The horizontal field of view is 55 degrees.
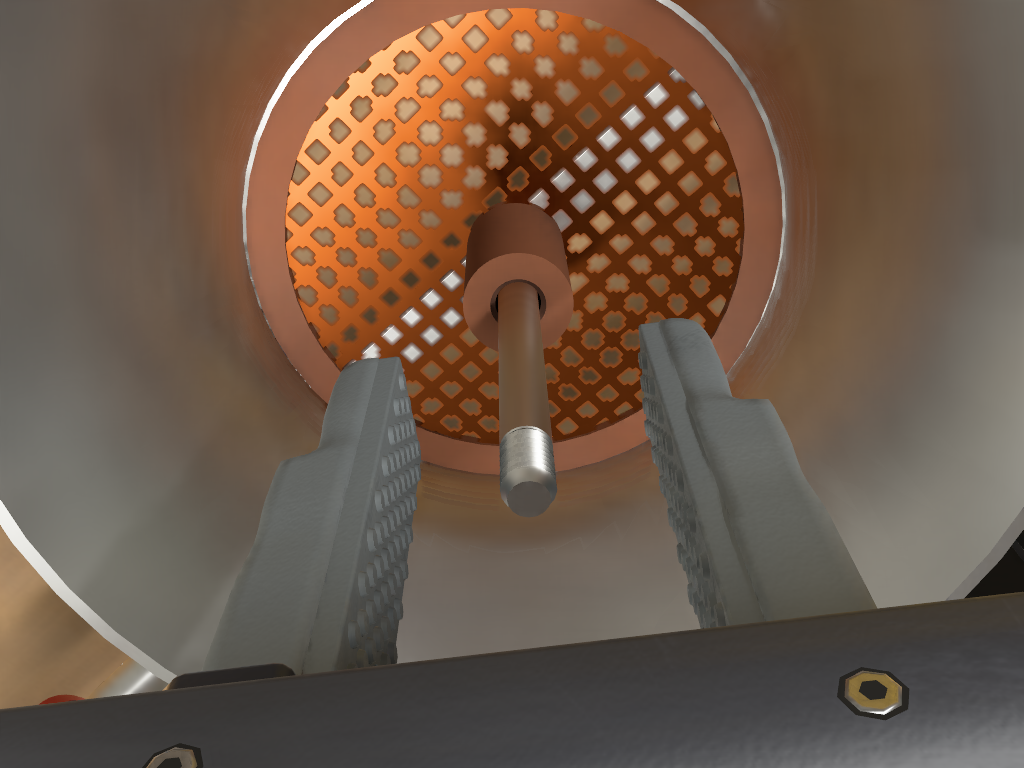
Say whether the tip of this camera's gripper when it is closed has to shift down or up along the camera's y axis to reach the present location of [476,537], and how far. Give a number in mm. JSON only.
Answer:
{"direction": "down", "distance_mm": 36}

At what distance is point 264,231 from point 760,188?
11.1 cm

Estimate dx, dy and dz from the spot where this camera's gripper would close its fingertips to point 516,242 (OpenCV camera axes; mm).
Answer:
(-1, -29, 31)

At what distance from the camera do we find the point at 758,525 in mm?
106

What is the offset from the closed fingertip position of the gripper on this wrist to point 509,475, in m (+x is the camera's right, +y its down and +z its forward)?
(-0.003, 0.011, -0.028)

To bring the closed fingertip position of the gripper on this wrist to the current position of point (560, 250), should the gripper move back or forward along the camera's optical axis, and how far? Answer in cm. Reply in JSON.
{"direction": "forward", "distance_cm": 4.1}

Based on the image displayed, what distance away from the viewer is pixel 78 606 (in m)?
0.193

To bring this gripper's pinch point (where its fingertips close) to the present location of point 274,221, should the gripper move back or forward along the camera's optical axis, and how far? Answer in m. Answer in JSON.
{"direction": "forward", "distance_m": 0.054}

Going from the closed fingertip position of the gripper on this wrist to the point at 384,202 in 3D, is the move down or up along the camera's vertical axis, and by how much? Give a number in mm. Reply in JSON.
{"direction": "up", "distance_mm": 42}

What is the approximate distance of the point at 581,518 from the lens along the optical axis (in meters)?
0.242

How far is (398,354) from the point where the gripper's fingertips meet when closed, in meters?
0.077

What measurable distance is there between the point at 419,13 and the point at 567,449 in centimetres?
10.9

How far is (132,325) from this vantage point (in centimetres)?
19.8

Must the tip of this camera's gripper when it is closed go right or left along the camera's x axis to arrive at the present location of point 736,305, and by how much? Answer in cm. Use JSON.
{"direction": "right", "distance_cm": 5.0}

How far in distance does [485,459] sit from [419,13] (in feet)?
0.352

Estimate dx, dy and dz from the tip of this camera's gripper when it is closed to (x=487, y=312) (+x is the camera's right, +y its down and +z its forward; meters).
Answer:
(-0.007, -0.016, 0.031)

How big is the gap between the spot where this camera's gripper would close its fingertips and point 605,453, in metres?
0.088

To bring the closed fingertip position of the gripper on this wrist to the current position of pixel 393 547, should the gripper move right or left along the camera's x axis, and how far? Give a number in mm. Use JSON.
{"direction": "left", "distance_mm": 18}

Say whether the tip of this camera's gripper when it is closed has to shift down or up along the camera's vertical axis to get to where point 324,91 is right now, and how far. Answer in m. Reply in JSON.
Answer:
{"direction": "up", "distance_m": 0.063}

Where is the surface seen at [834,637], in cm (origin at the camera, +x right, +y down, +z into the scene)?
(2.4, 1.9, 7.3)
